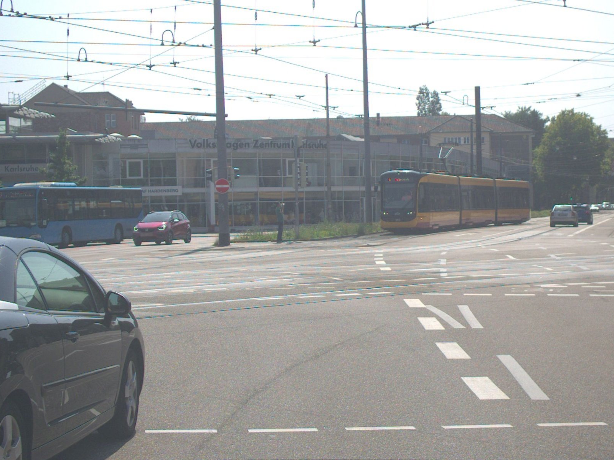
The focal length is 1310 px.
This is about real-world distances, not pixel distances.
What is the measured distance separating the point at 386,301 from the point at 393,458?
12.3 meters

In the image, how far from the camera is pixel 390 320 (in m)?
17.7

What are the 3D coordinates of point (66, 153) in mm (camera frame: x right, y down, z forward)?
(-14474, -4595, 79523)

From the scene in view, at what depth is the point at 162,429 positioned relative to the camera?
30.9 ft

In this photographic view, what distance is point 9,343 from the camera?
6.34m

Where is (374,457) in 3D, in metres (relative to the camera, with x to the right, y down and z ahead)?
(0.43, 1.45, 8.42)

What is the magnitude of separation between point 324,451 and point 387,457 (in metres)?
0.46

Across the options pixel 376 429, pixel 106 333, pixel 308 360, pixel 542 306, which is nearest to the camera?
pixel 106 333

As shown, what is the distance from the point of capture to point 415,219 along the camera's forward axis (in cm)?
6891

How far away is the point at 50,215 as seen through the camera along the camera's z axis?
5894 centimetres

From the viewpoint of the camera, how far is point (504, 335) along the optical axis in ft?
52.8

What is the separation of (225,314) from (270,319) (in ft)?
3.03

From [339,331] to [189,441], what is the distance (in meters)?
7.93

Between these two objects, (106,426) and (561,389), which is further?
(561,389)

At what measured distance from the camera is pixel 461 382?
12.1 m

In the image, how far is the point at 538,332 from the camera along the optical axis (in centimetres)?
1648

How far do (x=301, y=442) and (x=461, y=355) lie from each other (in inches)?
211

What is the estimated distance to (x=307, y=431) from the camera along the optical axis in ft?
30.9

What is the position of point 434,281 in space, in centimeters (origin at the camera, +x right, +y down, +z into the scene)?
(246, 100, 2538)

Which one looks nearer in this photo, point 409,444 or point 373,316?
point 409,444

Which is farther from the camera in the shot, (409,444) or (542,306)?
(542,306)

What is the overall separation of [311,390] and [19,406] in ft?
18.1

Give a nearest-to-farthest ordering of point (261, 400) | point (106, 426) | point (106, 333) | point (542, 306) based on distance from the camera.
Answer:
point (106, 333) → point (106, 426) → point (261, 400) → point (542, 306)
